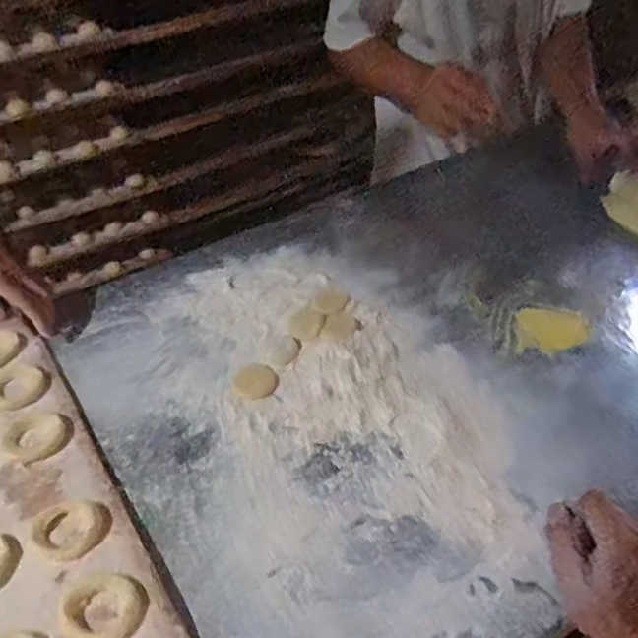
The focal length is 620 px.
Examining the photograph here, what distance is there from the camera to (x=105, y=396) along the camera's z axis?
2.254 feet

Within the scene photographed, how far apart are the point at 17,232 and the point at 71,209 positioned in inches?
6.19

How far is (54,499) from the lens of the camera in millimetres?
578

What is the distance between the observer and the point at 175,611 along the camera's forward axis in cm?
50.2

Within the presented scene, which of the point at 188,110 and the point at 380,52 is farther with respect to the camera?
the point at 188,110

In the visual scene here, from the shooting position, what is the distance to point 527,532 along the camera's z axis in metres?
0.539

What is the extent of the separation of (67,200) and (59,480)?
1.329 m

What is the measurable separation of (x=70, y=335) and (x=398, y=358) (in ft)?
1.308

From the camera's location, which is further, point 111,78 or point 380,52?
point 111,78

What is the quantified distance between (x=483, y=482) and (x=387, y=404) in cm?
12.5

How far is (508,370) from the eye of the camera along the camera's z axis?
69.0 cm

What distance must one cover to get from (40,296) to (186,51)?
102.4cm

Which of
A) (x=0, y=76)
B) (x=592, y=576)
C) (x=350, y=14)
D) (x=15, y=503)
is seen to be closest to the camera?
(x=592, y=576)

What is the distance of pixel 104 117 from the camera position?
1.666m

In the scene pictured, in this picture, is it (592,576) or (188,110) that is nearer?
(592,576)

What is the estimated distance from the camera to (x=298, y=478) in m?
0.596

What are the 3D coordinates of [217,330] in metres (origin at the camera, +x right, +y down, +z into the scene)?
(-0.125, 0.014, 0.758)

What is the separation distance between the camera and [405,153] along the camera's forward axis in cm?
119.0

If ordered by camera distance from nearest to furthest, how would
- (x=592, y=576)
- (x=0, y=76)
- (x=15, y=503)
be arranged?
(x=592, y=576), (x=15, y=503), (x=0, y=76)

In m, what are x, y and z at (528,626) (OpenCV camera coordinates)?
(0.161, 0.237, 0.476)

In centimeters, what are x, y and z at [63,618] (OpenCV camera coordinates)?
(-20.5, 24.0, 49.6)

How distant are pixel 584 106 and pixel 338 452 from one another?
79.6 centimetres

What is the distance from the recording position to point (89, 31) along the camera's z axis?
148.7cm
